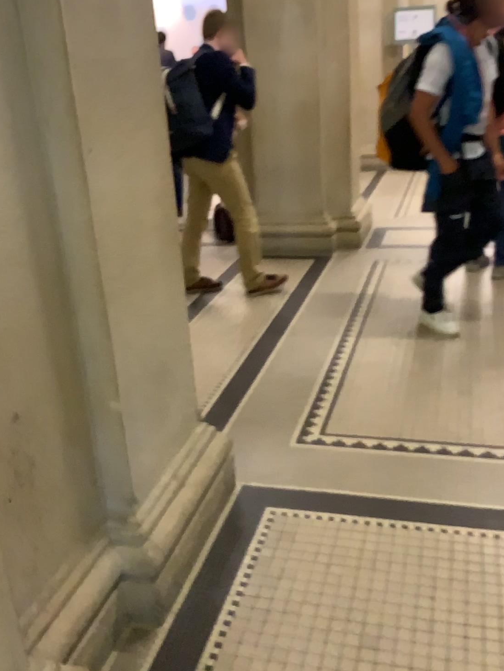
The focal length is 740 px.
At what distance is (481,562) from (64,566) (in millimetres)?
1208

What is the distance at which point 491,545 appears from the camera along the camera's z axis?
89.6 inches

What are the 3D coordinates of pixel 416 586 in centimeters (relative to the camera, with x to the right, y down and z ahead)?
(47, 72, 212)

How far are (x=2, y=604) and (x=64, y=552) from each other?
1.32 ft

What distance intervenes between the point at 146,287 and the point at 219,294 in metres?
2.71

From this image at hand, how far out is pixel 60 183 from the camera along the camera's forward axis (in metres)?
1.75

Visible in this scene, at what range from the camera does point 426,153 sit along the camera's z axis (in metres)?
3.63

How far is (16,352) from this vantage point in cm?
164

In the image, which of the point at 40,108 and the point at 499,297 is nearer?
the point at 40,108

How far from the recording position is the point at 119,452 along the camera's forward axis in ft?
6.59

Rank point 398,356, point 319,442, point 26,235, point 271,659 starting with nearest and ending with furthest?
point 26,235 → point 271,659 → point 319,442 → point 398,356

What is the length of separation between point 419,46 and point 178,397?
2.23 meters

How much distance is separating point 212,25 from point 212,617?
358 cm

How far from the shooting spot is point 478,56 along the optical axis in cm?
362

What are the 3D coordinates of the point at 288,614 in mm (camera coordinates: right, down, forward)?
(101, 773, 2047)

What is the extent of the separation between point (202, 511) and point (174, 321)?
61 cm

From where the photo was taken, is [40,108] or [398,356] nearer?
[40,108]

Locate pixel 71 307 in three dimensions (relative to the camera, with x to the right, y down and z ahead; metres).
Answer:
(-0.45, -0.07, 1.85)

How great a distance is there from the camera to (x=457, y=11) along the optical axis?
3560mm

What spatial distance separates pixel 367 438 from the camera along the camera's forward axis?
9.65 ft

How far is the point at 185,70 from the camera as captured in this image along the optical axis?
427cm

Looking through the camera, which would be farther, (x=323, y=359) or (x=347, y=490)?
(x=323, y=359)

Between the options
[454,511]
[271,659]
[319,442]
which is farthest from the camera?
[319,442]
